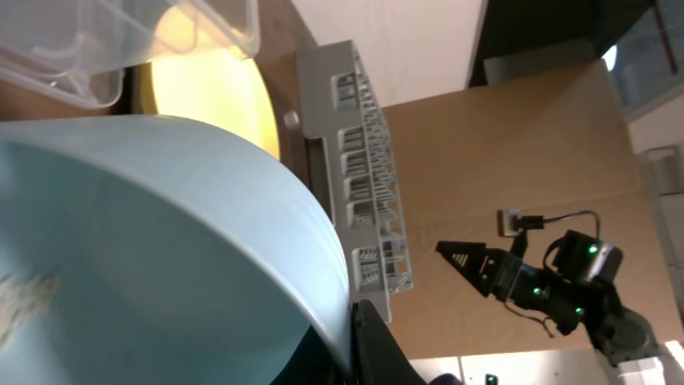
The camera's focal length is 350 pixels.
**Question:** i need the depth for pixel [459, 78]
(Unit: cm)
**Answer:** about 104.7 cm

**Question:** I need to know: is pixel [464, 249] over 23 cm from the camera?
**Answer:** yes

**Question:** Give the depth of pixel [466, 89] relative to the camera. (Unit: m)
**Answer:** about 1.112 m

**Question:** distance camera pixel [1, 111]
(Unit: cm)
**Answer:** about 15.2 cm

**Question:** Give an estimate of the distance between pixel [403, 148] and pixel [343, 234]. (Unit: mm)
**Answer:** about 672 mm

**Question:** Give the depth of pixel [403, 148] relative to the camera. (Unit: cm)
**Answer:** about 113.5 cm

